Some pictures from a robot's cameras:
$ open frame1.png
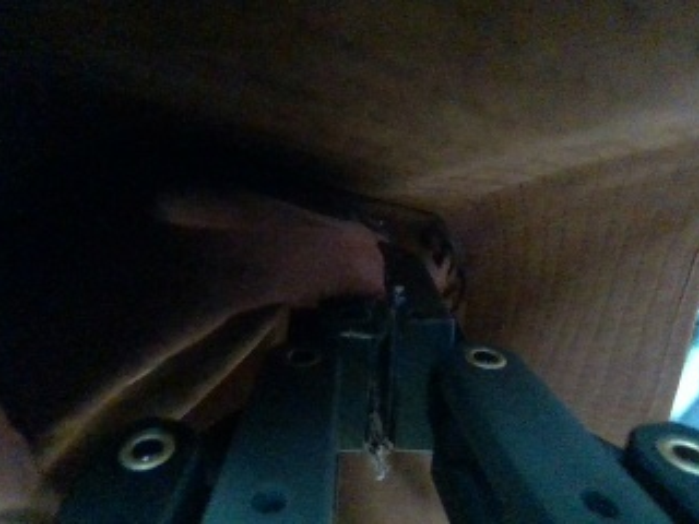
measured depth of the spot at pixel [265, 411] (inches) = 3
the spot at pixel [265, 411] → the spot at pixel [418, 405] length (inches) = 1
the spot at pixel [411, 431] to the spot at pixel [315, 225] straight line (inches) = 2
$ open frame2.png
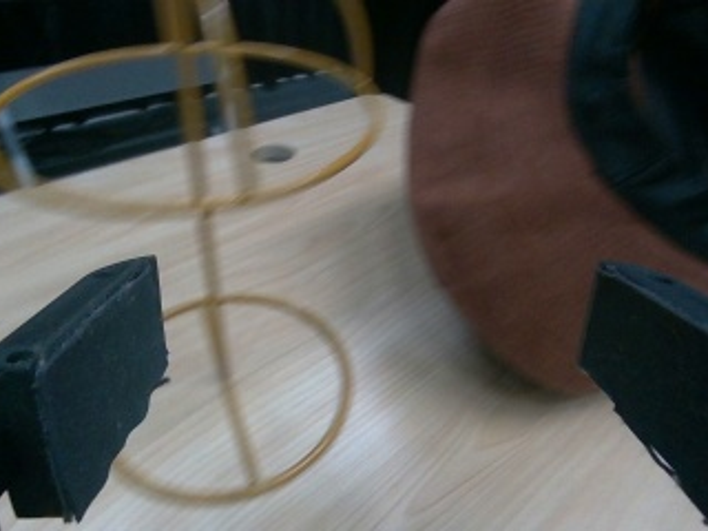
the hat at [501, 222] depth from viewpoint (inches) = 10
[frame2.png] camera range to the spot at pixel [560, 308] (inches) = 10
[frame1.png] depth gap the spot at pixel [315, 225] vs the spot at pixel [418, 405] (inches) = 1
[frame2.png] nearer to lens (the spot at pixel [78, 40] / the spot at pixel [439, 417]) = spot at pixel [439, 417]
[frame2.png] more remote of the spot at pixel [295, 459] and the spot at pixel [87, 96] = spot at pixel [87, 96]
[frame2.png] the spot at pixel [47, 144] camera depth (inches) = 72
